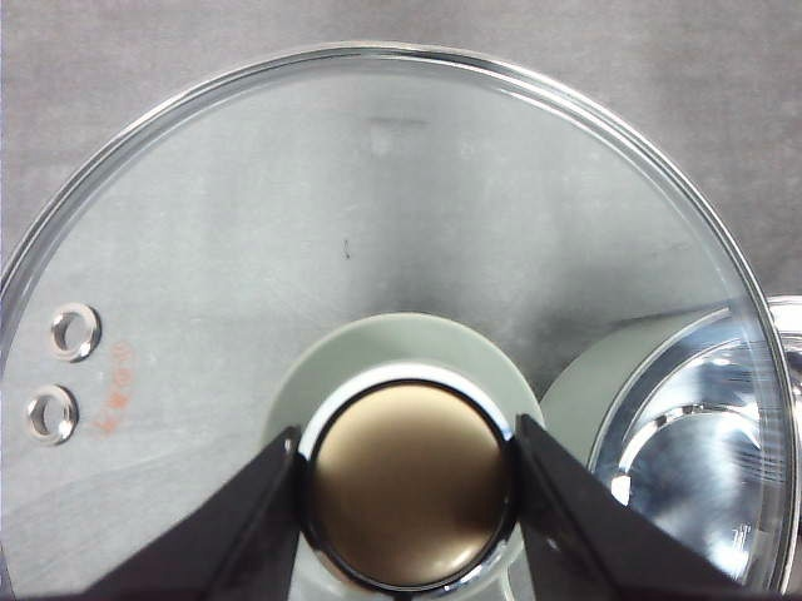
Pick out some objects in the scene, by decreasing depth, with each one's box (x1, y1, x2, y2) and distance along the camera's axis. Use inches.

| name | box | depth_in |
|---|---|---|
| shiny metal object | [50, 303, 102, 362] | 16.0 |
| shiny metal object | [26, 384, 78, 446] | 15.4 |
| shiny metal object | [308, 363, 514, 593] | 4.3 |

